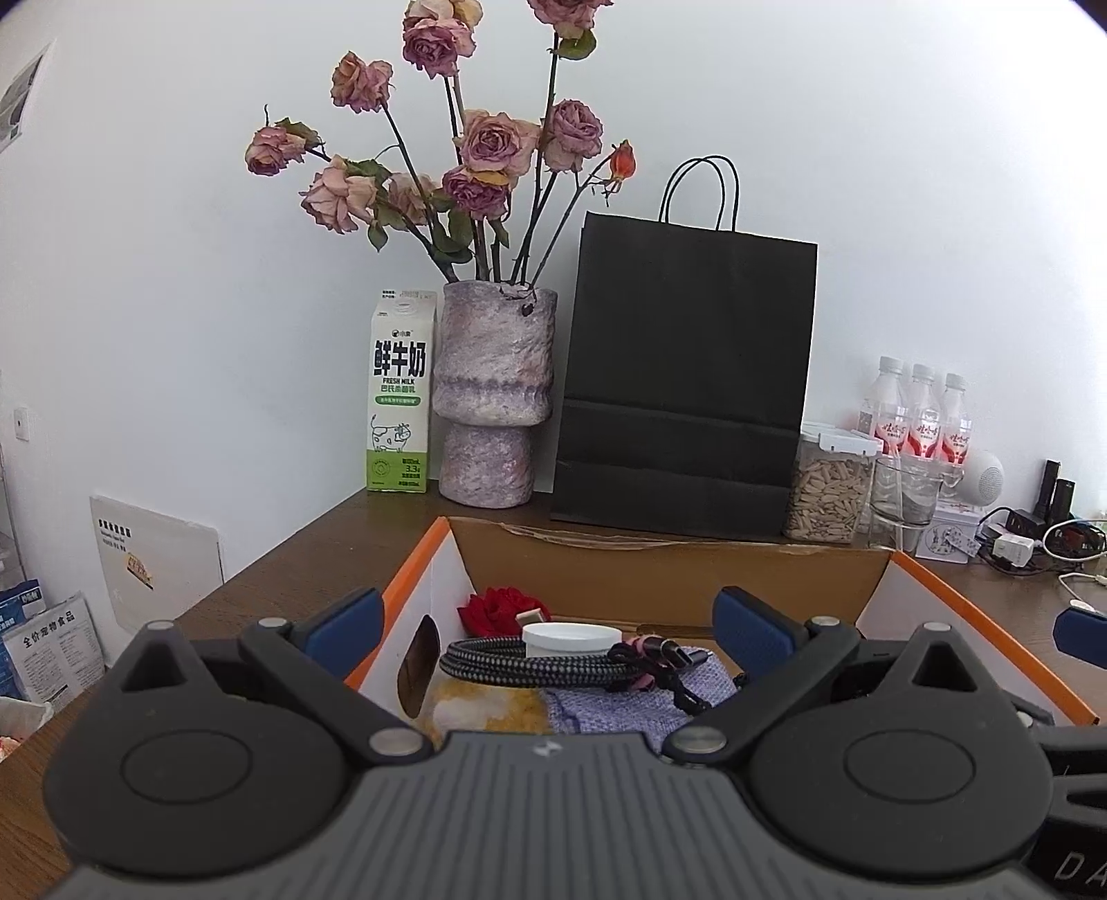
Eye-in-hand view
Tip to tip, the milk carton at column 398, row 445 measures about 23.3cm.
Of the orange-rimmed cardboard box at column 640, row 586 and the milk carton at column 398, row 445, nearest the camera position is the orange-rimmed cardboard box.
The black paper bag at column 690, row 345 has a depth from the camera of 50.7cm.
